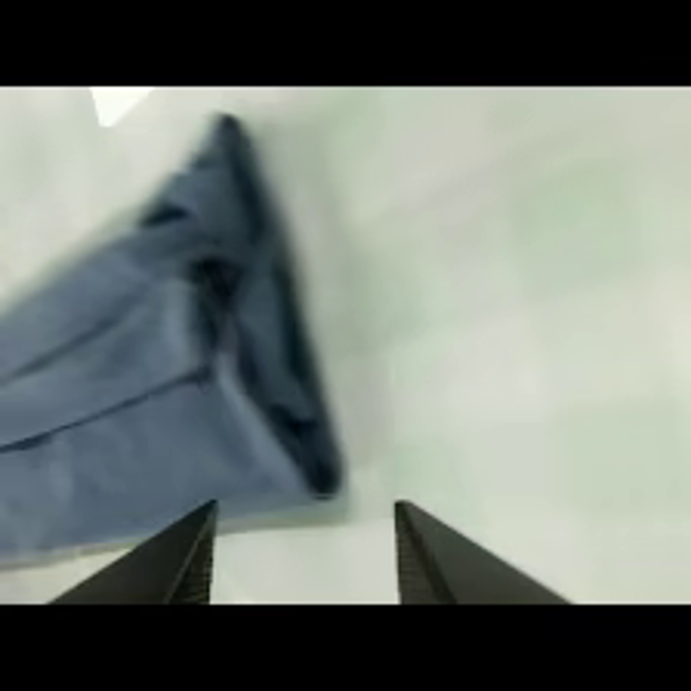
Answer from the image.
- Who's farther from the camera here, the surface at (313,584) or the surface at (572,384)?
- The surface at (313,584)
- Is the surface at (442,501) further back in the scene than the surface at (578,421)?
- Yes
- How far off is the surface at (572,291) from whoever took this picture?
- 246 millimetres
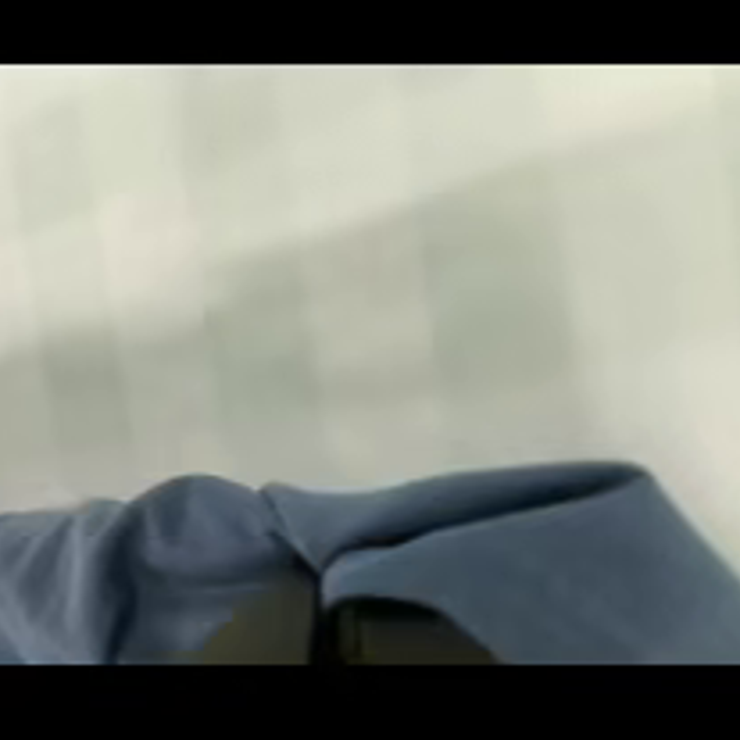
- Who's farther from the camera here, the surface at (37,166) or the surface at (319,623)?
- The surface at (37,166)
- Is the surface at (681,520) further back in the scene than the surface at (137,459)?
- No
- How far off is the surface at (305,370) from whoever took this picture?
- 269 millimetres
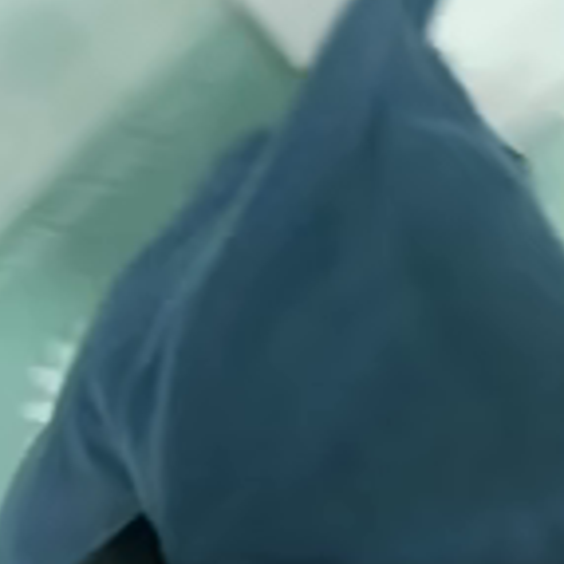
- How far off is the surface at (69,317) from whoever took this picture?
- 510 millimetres
